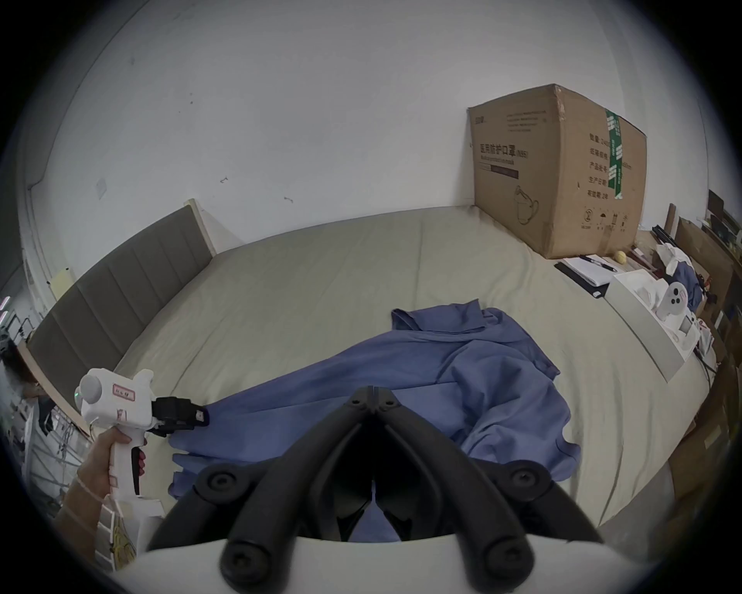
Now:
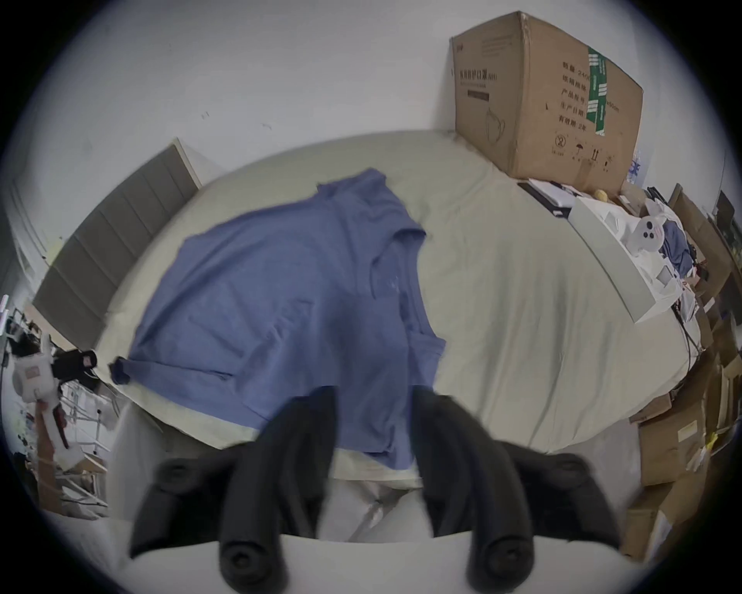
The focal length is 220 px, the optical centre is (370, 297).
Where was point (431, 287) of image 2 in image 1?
hidden
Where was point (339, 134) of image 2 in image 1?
[363, 212]
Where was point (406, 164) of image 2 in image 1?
[449, 253]
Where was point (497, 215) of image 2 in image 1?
[552, 311]
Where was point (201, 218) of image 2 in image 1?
[222, 299]
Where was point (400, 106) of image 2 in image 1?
[423, 183]
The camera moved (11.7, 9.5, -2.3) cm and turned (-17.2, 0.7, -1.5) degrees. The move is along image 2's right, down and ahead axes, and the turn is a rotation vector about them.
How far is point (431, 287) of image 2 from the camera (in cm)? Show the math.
Same point in image 1: hidden, so can't triangulate
Depth by eye: about 28.9 cm
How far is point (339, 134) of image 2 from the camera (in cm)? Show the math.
Same point in image 1: (363, 212)
Lens distortion: too large to triangulate
Depth by eye: about 88.3 cm
